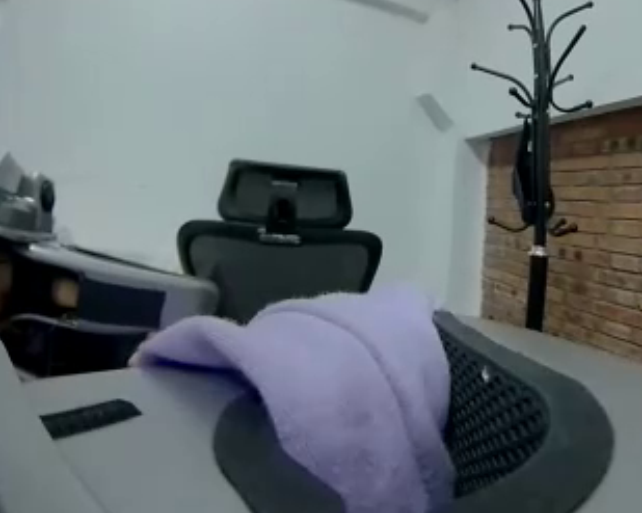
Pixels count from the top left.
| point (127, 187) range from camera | 131 cm |
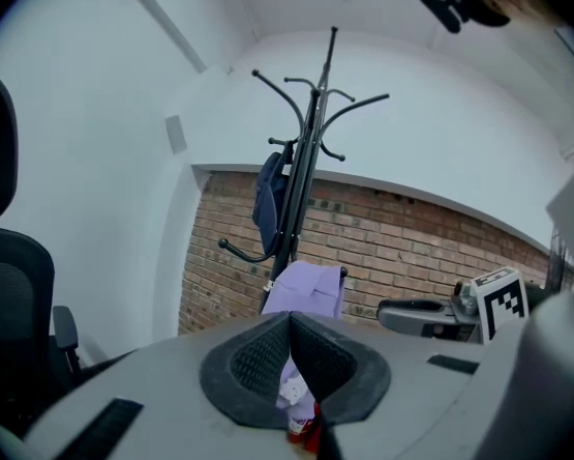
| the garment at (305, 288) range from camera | 26 cm |
